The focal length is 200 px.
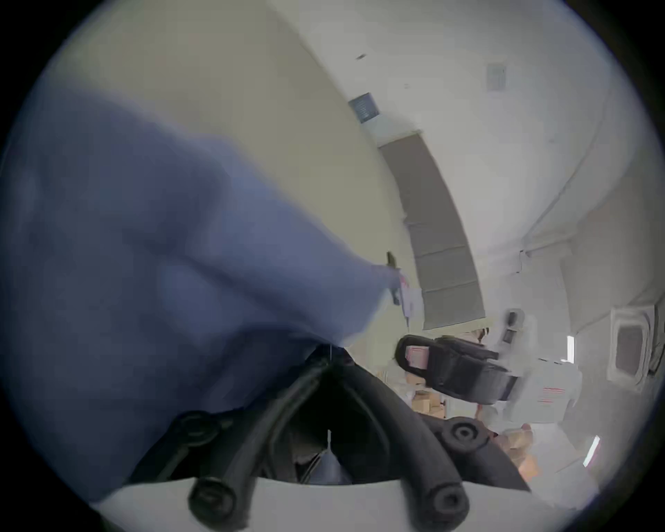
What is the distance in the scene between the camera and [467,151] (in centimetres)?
115.7

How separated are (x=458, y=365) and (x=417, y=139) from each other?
4.234 ft

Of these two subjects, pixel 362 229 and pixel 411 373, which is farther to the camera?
pixel 362 229

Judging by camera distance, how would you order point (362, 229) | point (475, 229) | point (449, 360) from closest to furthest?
point (449, 360) → point (362, 229) → point (475, 229)

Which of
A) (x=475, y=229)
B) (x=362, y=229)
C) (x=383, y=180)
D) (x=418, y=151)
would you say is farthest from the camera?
(x=475, y=229)

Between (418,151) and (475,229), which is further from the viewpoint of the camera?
(475,229)

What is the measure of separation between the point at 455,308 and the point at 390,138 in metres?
1.091

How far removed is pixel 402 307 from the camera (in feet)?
1.897

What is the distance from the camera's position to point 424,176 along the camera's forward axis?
35.71 inches

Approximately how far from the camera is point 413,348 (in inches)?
6.33

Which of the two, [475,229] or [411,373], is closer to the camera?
[411,373]

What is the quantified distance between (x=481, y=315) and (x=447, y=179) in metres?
1.386

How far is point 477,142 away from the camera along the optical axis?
1.055 m

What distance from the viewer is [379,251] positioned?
44.6cm

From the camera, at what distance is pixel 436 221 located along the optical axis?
828mm

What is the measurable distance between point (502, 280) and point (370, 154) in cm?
578.7

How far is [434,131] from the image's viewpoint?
40.34 inches

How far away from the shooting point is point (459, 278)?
28.82 inches

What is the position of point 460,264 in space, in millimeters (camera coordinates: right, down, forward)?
(557, -12, 742)

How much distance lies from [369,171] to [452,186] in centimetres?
153.0

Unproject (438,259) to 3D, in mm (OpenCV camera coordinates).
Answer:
(467, -32, 791)

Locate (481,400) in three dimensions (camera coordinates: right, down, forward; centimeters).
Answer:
(12.4, 11.2, 10.7)

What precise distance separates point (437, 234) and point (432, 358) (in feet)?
2.650
